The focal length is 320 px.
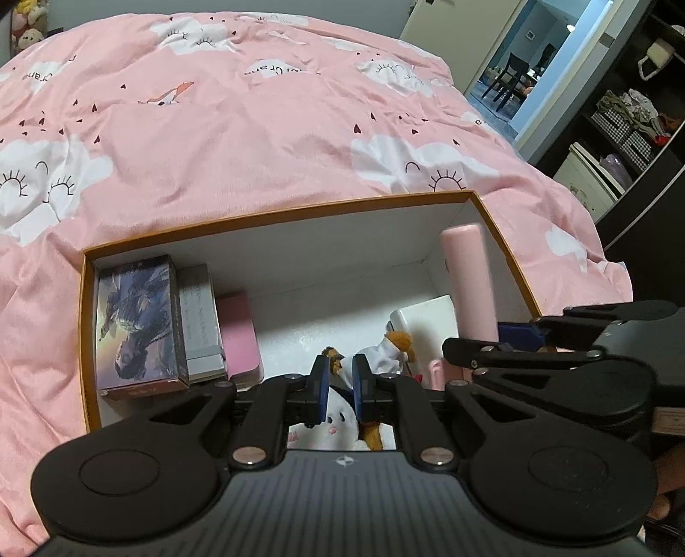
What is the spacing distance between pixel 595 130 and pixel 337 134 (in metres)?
2.08

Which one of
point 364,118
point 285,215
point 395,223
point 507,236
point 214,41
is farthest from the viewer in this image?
point 214,41

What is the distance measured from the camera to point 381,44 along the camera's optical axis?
0.94 meters

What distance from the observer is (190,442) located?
0.203ft

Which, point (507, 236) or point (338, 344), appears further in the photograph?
point (507, 236)

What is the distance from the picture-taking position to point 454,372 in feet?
0.65

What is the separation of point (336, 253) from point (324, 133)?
19.5cm

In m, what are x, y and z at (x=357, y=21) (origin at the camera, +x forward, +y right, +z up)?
(1.517, 0.082, 1.698)

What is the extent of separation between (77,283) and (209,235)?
0.525 feet

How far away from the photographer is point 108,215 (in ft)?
0.75

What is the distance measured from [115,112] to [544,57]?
5.16m

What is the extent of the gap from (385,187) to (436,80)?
839 mm

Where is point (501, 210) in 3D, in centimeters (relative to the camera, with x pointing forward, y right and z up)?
(38.1, 20.8, 10.3)

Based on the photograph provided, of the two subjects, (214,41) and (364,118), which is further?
(214,41)

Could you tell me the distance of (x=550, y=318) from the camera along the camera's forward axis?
17.2 cm

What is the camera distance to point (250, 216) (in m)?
0.20

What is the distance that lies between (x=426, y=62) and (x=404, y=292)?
1.12m

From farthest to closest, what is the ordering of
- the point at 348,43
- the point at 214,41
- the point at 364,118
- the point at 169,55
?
the point at 348,43
the point at 214,41
the point at 169,55
the point at 364,118

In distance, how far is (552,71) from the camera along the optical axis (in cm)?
207.6

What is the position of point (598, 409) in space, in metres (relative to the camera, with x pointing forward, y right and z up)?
(0.079, 0.088, -0.042)

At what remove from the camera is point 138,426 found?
0.06 meters

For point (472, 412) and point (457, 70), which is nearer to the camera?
point (472, 412)

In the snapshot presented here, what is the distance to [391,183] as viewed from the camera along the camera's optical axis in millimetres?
389
